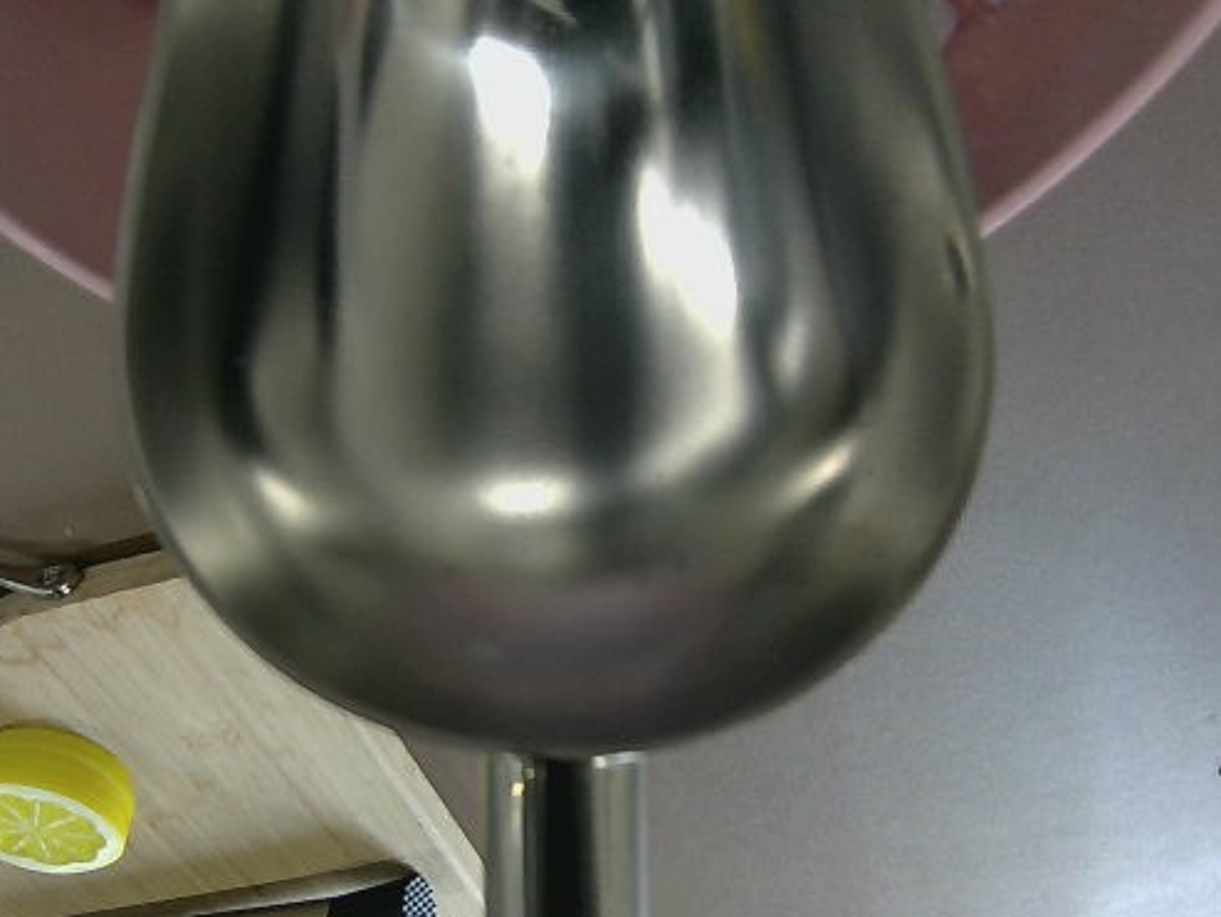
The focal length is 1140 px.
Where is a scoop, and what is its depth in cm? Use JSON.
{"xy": [559, 322], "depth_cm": 10.2}
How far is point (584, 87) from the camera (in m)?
0.099
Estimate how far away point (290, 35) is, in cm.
10.4
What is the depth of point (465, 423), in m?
0.104
